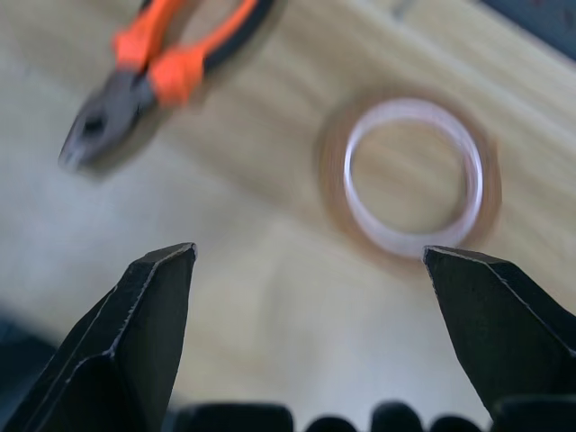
Estimate the camera's range to point [114, 113]. Roughly is fine. Roughly 18 centimetres.
Say whether point [430, 163] is located less than 10 centimetres from the camera that shot this. No
Has point [339, 369] got more than 25 centimetres of space between it and the camera? No
In three-dimensional space, how far apart are point [127, 149] and point [430, 163]? Roughly is fine. roughly 18 centimetres
